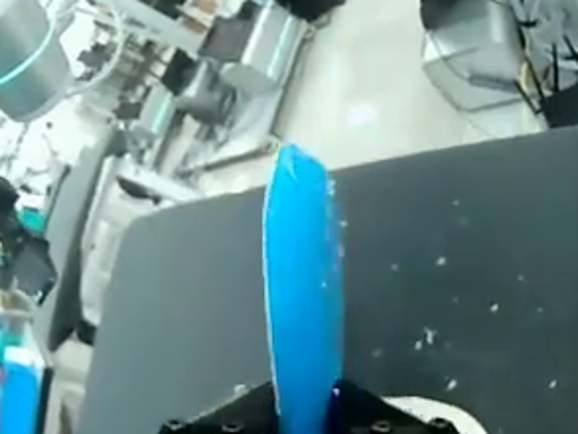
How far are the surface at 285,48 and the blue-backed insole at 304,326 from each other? Around 199 centimetres, point to point.
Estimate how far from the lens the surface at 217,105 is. I'd say 221 centimetres.
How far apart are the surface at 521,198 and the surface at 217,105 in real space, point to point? ~218 centimetres
